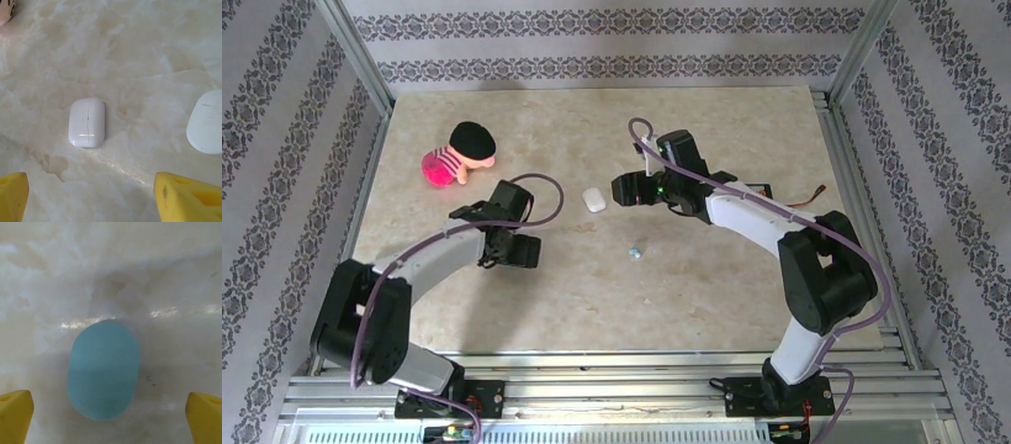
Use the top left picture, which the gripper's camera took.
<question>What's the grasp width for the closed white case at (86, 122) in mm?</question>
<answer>43 millimetres</answer>
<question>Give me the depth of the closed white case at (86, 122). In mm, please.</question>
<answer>209 millimetres</answer>
